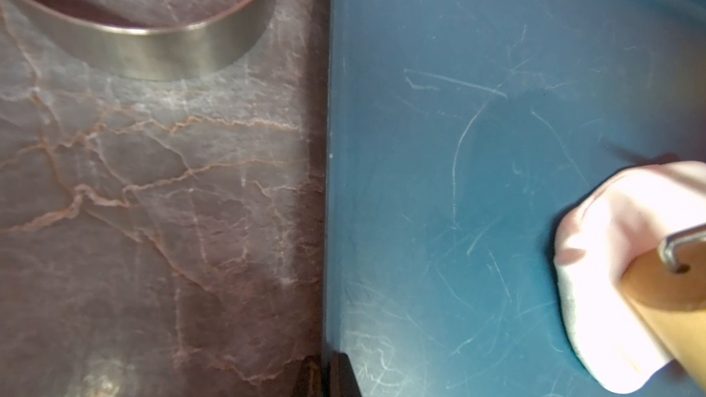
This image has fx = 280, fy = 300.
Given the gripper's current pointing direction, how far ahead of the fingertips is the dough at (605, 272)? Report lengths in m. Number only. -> 0.035
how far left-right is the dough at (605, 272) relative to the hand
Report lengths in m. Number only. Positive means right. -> 0.121
